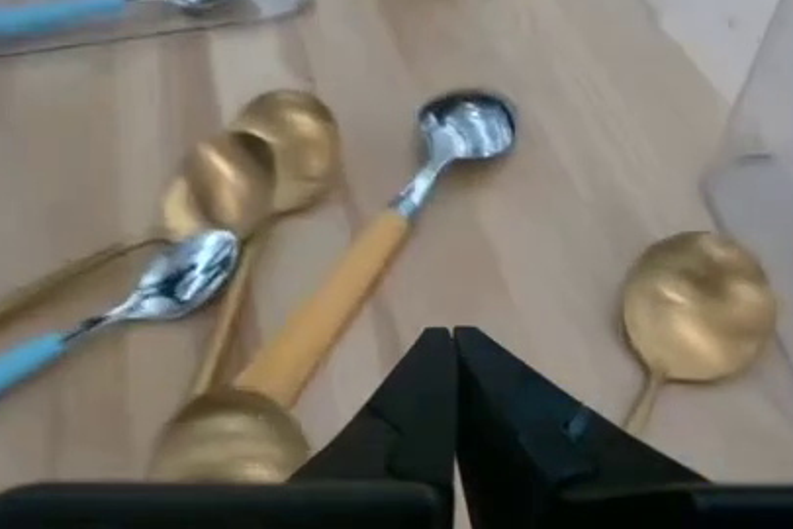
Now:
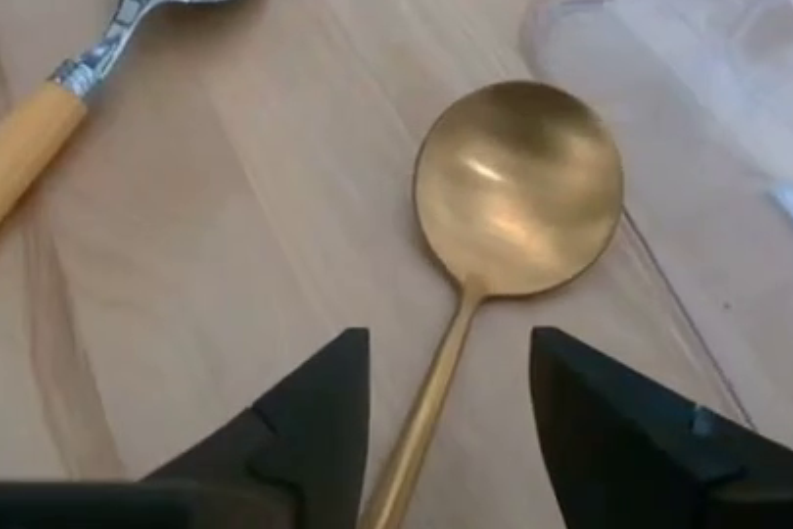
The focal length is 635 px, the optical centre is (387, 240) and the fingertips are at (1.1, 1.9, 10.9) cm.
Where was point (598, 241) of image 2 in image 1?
[751, 352]
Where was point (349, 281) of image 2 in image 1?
[572, 357]
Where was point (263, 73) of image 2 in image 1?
[515, 204]
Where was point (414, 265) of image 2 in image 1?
[618, 352]
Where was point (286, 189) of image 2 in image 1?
[531, 290]
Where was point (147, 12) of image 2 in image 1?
[444, 164]
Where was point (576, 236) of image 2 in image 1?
[735, 346]
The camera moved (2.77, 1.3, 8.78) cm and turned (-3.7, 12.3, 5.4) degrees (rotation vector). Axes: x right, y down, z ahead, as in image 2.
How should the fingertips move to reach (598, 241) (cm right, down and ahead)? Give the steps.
In image 1: (751, 352)
Lens distortion: small
Corrected for the turn = (751, 352) rotated by (3.7, -12.3, -5.4) degrees = (592, 277)
Shift in y = 277 - 241 = 36 px
Pixels from centre = 277 - 240 = 37 px
Depth = (focal length · move down - pixels from centre · move ahead) / shift = (635 · 1.3 - 37 · 8.78) / 36 = (825.5 - 324.86) / 36 = 500.64 / 36 = 13.9 cm
Right of the camera = (x - centre x) · depth / focal length = (598 - 387) · 13.9 / 635 = 4.6 cm
Down from the camera = (y - centre y) · depth / focal length = (241 - 240) · 13.9 / 635 = 0.0 cm
Offset = (right, down, depth) - fingertips = (4.6, 0.0, 13.9) - (1.1, 1.9, 10.9) = (3.5, -1.9, 3.0) cm
Between the fingers? no
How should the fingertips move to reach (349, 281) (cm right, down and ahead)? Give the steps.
In image 1: (572, 357)
Lens distortion: small
Corrected for the turn = (572, 357) rotated by (3.7, -12.3, -5.4) degrees = (438, 300)
Shift in x = 438 - 349 = 89 px
Pixels from centre = 438 - 387 = 51 px
Depth = (focal length · move right - pixels from centre · move ahead) / shift = (635 · 2.77 - 51 · 8.78) / 89 = (1758.95 - 447.78) / 89 = 1311.17 / 89 = 14.7 cm
Right of the camera = (x - centre x) · depth / focal length = (349 - 387) · 14.7 / 635 = -0.9 cm
Down from the camera = (y - centre y) · depth / focal length = (281 - 240) · 14.7 / 635 = 0.9 cm
Offset = (right, down, depth) - fingertips = (-0.9, 0.9, 14.7) - (1.1, 1.9, 10.9) = (-2.0, -1.0, 3.8) cm
Between the fingers? no
